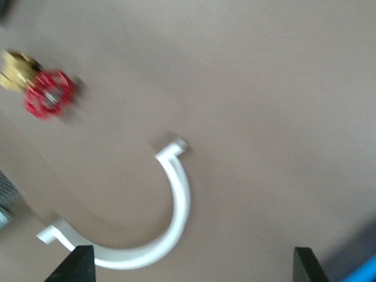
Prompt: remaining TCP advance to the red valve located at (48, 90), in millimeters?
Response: 160 mm.

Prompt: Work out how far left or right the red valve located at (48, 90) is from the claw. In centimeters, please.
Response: 14.7 cm left.

